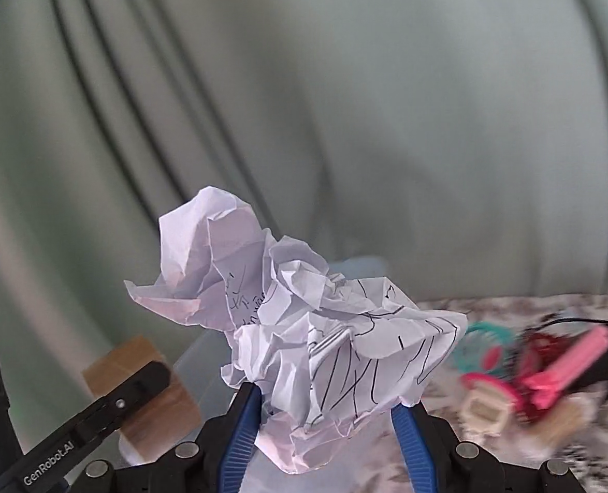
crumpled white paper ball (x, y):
column 312, row 324
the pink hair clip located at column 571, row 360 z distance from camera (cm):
20.1
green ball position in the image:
not in the image
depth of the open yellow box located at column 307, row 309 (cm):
no open yellow box in view
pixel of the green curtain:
column 369, row 96
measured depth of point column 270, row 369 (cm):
10.1
